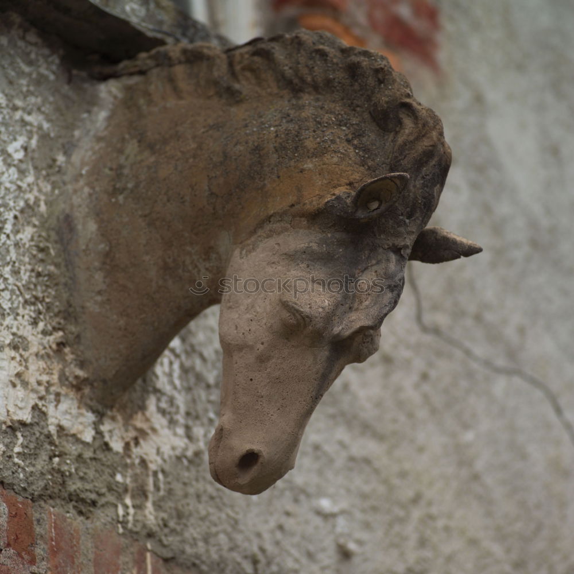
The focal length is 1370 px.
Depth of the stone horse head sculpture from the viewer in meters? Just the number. 1.44
